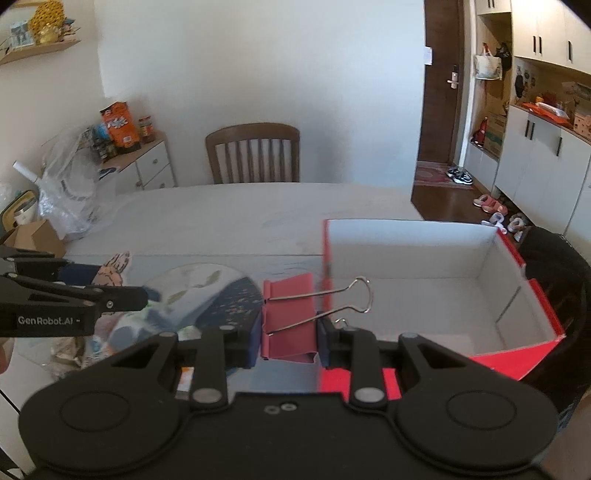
Input: How far does pixel (419, 256) lie from the point of view of this shot in metres?
Output: 0.382 m
Input: quick check: the red binder clip at (290, 317) or the wooden chair at (253, 153) closer to cam?
Output: the red binder clip
Input: The patterned pouch at (129, 332) is less than 0.1 m from camera, true?
Output: no
Input: Report the depth value at pixel (241, 252). Give it in metres.
Output: 0.493 m
Input: What is the depth value of pixel (150, 185) in metres?
Output: 1.156 m
